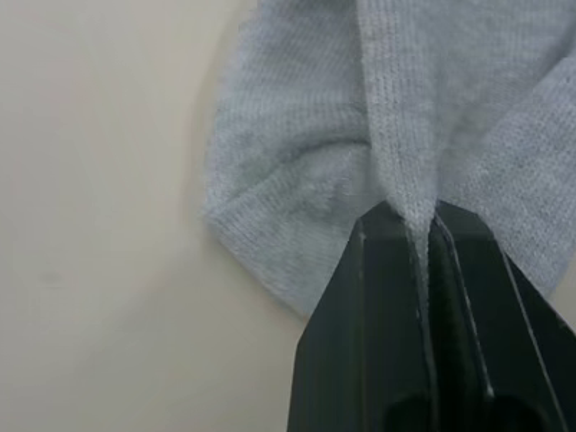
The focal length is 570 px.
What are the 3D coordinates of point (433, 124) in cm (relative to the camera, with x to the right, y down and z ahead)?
(2.4, -1.5, 9.2)

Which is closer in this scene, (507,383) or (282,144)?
(507,383)

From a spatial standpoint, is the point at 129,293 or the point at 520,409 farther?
the point at 129,293

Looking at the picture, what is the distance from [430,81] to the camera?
9.3cm

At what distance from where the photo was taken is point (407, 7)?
0.091 meters

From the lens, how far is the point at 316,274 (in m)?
0.100

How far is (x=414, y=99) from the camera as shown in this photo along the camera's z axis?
90 mm

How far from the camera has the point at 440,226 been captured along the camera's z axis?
0.258 ft

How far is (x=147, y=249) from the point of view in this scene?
0.364 feet

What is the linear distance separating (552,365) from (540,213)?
0.042 meters

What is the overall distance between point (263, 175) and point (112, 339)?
42 mm

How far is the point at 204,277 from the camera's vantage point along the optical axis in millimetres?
109

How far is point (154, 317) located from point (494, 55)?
0.263ft

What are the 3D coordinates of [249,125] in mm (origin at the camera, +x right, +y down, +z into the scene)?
(-7, -16, 102)

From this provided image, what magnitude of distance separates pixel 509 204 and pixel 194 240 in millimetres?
58

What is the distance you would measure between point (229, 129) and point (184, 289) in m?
0.031

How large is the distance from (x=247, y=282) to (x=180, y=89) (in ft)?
0.135

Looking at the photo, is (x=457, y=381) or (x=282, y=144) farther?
(x=282, y=144)

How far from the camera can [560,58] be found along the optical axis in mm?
100

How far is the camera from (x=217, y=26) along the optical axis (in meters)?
0.117

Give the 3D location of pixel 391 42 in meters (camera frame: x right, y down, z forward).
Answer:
(0.017, -0.029, 0.091)
